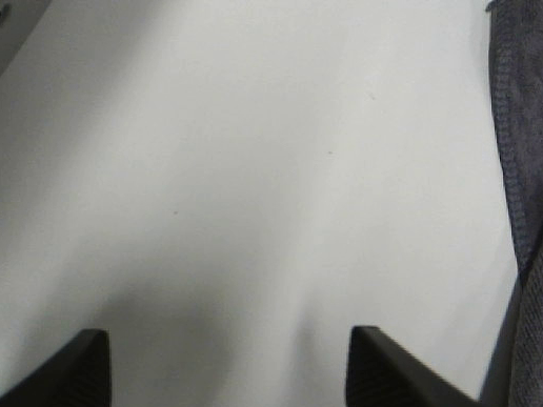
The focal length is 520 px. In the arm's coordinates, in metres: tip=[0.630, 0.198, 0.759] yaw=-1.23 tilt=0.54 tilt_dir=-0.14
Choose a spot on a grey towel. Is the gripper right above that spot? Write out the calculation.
Grey towel: at (527, 53)
Where the gripper would land: (192, 348)
Error right in the image ≈ 0.146 m
Error up in the image ≈ 0.118 m
Image right, in the arm's axes = (cos(yaw), sin(yaw)) = (cos(-1.23), sin(-1.23)) = (0.334, -0.942)
Image up, in the arm's axes = (-sin(yaw), cos(yaw)) = (0.942, 0.334)
Move = error right · image right + error up · image up = 0.146 · (0.334, -0.942) + 0.118 · (0.942, 0.334) = (0.160, -0.098) m
Target = tip + move = (0.630, 0.198) + (0.160, -0.098) = (0.790, 0.100) m
Length of the move = √(0.160² + (-0.098)²) = 0.188 m
Lined up (within 0.02 m)? 0.188 ≥ 0.02, so no
